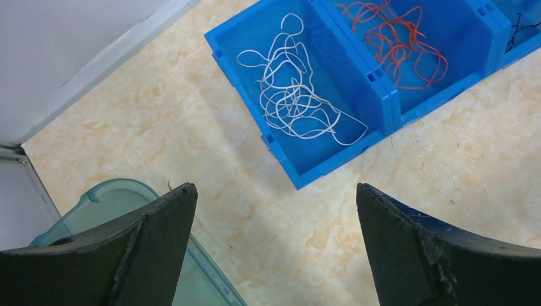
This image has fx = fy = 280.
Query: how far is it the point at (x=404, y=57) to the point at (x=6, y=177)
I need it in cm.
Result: Just about 72.2 cm.
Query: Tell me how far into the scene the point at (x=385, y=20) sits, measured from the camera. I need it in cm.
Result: Close to 45.0 cm.
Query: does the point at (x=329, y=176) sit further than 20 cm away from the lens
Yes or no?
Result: yes
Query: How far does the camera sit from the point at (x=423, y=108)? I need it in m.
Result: 0.369 m, roughly.
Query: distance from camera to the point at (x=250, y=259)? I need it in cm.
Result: Maybe 41.9 cm.
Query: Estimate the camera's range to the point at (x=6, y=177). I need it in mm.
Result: It's roughly 493 mm from the lens.
